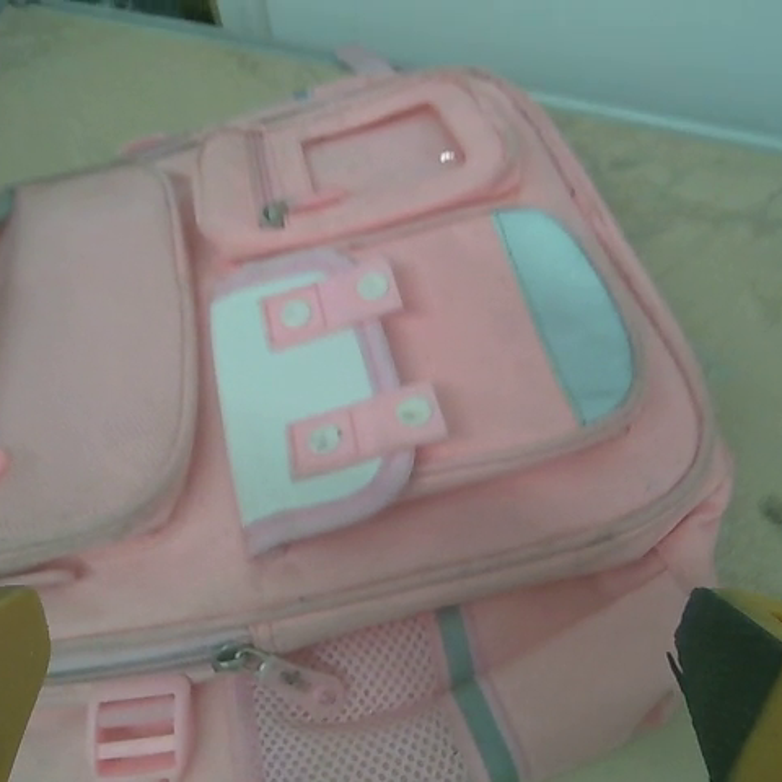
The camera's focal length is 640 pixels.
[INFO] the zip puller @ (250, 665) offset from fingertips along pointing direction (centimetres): 7.5
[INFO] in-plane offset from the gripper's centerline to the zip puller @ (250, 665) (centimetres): 3.7 to the left / 10.1 down
